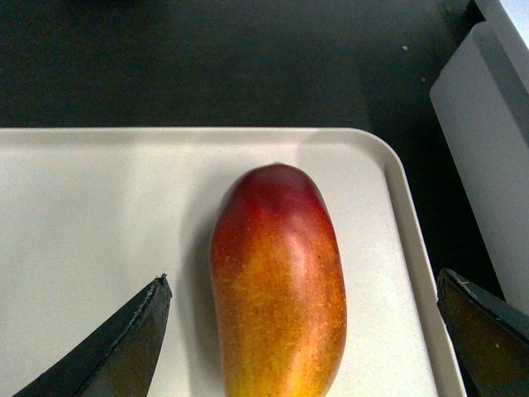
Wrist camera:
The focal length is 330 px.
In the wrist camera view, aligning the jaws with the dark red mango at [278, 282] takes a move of 7 mm to the left and 20 mm down.
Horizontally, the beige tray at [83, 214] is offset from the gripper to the left.
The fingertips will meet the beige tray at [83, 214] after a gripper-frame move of 121 mm to the left, 34 mm down and 93 mm forward.
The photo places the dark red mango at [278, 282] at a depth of 128 mm.
